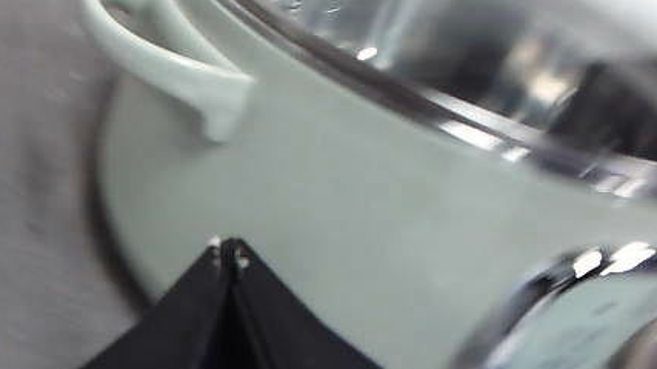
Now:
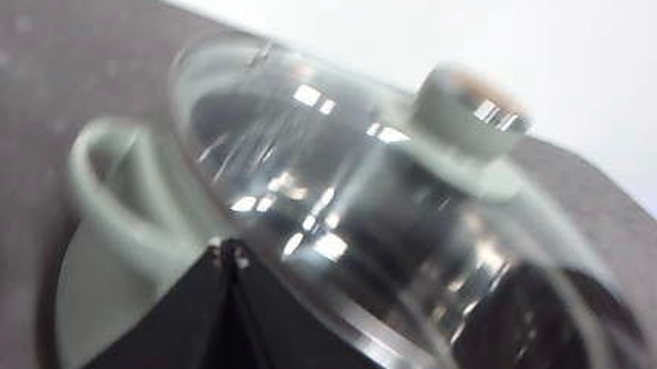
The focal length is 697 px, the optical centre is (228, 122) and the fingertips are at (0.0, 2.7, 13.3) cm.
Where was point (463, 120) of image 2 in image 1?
out of view
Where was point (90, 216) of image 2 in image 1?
[117, 53]
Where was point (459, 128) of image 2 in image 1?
out of view
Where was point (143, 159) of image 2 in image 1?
out of view
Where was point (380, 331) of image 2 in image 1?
[474, 111]
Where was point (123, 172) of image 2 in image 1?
[148, 20]
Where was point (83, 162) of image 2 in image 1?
out of view
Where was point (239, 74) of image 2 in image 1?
out of view
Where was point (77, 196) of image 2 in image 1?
[98, 34]
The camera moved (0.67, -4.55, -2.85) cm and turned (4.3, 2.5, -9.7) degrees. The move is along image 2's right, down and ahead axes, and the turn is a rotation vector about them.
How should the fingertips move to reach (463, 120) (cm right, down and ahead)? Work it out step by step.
Match in image 1: out of view, so can't triangulate
Depth by eye ≈ 28.1 cm
Right of the camera = (x − centre x) × depth / focal length = (463 − 228) × 28.1 / 697 = 9.5 cm
Down from the camera = (y − centre y) × depth / focal length = (120 − 122) × 28.1 / 697 = -0.1 cm
Offset = (right, down, depth) − fingertips = (9.5, -0.1, 28.1) − (0.0, 2.7, 13.3) = (9.5, -2.8, 14.8) cm
Between the fingers? no
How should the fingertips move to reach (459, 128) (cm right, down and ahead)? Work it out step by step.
Match in image 1: out of view, so can't triangulate
Depth by eye ≈ 28.2 cm
Right of the camera = (x − centre x) × depth / focal length = (459 − 228) × 28.2 / 697 = 9.3 cm
Down from the camera = (y − centre y) × depth / focal length = (128 − 122) × 28.2 / 697 = 0.2 cm
Offset = (right, down, depth) − fingertips = (9.3, 0.2, 28.2) − (0.0, 2.7, 13.3) = (9.3, -2.5, 14.9) cm
Between the fingers? no
